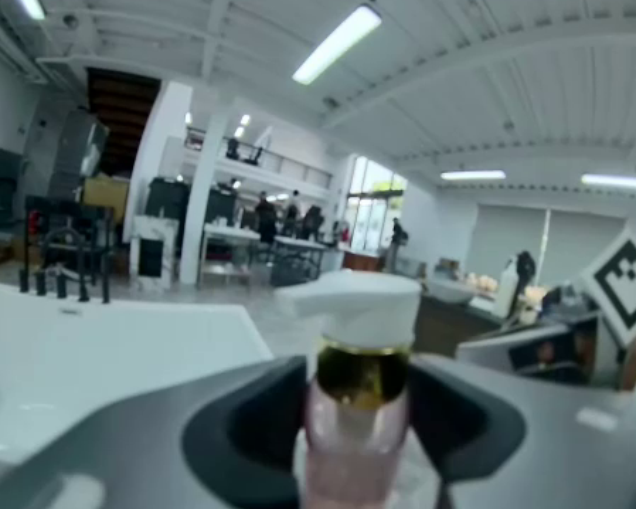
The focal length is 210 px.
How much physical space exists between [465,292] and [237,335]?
1022mm

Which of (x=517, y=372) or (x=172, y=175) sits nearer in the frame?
(x=517, y=372)

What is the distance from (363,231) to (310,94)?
5.332 meters

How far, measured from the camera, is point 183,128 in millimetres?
4108

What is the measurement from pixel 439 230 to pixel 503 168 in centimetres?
249.9

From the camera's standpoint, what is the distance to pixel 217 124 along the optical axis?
2.508m

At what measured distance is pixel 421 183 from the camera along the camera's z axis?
4.810 m

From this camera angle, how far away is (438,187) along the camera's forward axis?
17.144ft

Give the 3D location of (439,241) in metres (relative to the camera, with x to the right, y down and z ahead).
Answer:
(3.312, -0.349, 5.210)

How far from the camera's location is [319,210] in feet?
13.124

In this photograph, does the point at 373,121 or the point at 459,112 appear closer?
the point at 459,112

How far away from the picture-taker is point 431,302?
1.036 metres

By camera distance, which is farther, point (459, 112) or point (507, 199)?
point (507, 199)

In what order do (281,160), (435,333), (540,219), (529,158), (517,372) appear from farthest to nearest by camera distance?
(281,160) > (540,219) > (529,158) > (435,333) > (517,372)

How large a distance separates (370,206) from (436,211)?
243.9 centimetres

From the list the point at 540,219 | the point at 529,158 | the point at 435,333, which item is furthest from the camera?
the point at 540,219

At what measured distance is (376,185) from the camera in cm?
695.9

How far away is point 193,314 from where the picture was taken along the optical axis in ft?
2.704

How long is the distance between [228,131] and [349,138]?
6066mm

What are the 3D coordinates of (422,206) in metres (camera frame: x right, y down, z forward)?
(3.067, -1.442, 5.703)

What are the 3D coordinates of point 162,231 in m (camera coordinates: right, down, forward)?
(-1.693, -0.236, 2.106)

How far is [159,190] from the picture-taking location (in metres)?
2.567

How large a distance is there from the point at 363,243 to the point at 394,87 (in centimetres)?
579.3
